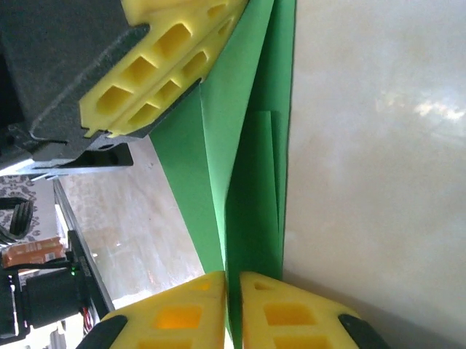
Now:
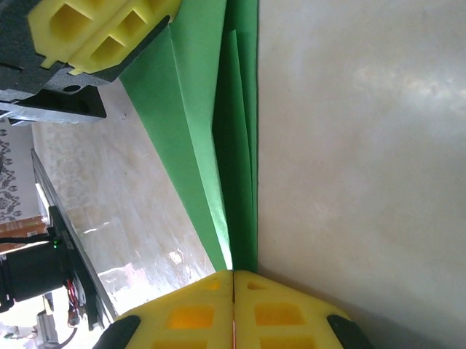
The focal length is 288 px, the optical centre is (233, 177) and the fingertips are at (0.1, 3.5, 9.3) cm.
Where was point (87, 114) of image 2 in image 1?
[115, 165]
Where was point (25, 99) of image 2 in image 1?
[65, 163]
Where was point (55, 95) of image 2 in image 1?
[90, 153]
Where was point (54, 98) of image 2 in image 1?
[88, 156]
